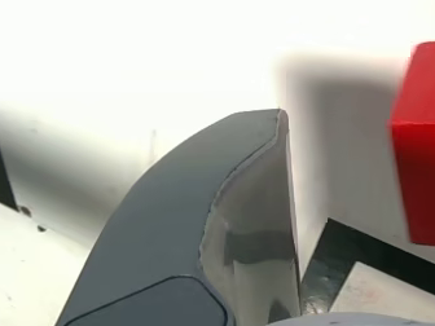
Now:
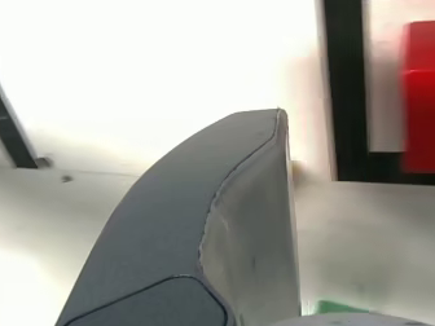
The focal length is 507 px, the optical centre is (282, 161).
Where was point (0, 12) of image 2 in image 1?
[21, 108]
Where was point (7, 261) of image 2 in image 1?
out of view
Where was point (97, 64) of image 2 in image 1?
[100, 181]
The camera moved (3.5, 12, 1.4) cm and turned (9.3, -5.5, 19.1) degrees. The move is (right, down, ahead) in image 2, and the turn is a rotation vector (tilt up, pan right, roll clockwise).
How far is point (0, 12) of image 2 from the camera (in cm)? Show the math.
Match in image 1: (21, 108)
Lens distortion: small
Corrected for the turn = (21, 108) rotated by (-9.3, 5.5, -19.1) degrees = (88, 267)
Shift in y = 267 - 12 = 255 px
Pixels from centre = 267 - 161 = 106 px
Depth = (focal length * move down - pixels from centre * move ahead) / shift = (507 * 12 - 106 * 1.4) / 255 = (6084 - 148.4) / 255 = 5935.6 / 255 = 23.3 cm
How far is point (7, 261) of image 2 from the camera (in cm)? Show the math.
Match in image 1: out of view, so can't triangulate
Depth ≈ 35.8 cm
